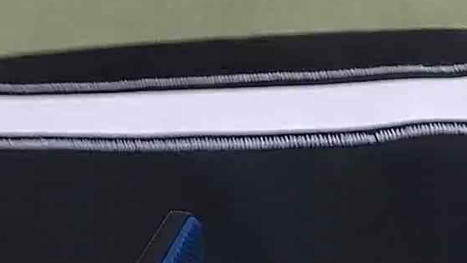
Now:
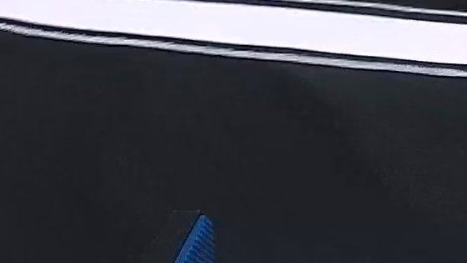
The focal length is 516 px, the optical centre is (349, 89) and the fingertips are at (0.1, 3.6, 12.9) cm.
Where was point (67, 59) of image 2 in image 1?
[10, 167]
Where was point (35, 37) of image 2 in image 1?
out of view
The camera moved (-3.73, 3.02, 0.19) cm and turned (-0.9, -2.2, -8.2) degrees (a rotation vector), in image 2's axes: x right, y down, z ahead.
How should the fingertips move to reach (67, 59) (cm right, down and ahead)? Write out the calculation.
In image 1: (10, 167)
Lens distortion: too large to triangulate
Estimated depth ~ 23.9 cm
Right of the camera ~ -14.6 cm
Down from the camera ~ -1.6 cm
Offset = (right, down, depth) - fingertips = (-14.6, -1.6, 23.9) - (0.1, 3.6, 12.9) = (-14.7, -5.2, 11.0) cm
Between the fingers? no
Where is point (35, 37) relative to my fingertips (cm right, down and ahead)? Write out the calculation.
In image 1: out of view, so can't triangulate
Estimated depth ~ 25.0 cm
Right of the camera ~ -17.7 cm
Down from the camera ~ -2.9 cm
Offset = (right, down, depth) - fingertips = (-17.7, -2.9, 25.0) - (0.1, 3.6, 12.9) = (-17.8, -6.5, 12.1) cm
Between the fingers? no
